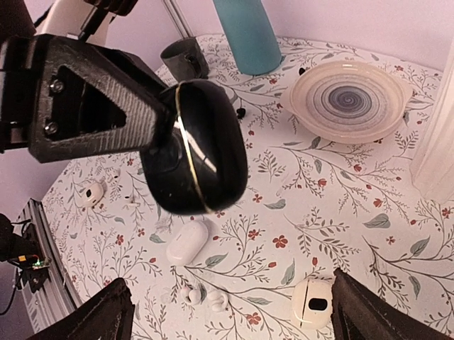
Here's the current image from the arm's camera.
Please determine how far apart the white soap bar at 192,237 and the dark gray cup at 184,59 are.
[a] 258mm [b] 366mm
b
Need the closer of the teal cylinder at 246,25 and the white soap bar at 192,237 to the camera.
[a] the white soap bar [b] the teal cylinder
a
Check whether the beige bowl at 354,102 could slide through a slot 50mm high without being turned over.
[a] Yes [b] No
a
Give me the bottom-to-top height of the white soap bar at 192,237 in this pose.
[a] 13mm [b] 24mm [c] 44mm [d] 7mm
b
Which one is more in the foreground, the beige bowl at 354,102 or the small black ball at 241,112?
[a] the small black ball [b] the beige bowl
b
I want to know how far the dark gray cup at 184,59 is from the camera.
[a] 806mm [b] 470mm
b
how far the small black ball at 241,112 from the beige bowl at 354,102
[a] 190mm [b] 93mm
a
